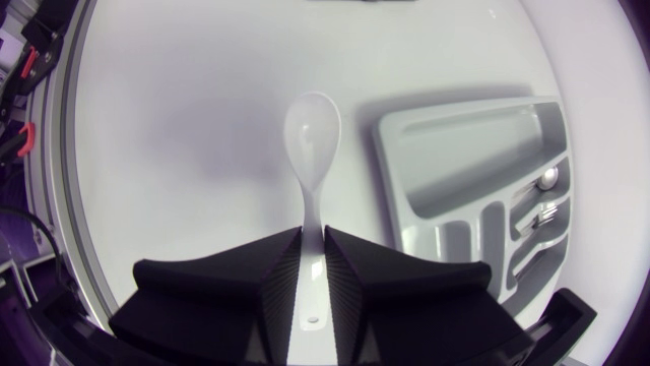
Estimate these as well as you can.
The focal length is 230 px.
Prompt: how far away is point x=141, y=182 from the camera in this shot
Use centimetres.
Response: 15.3 cm

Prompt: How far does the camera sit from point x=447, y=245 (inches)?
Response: 7.5 in

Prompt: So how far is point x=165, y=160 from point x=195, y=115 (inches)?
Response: 1.7 in

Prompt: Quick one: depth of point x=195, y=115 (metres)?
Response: 0.163 m

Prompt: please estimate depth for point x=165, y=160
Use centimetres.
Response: 15.7 cm

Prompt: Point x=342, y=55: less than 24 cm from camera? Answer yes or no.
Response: yes

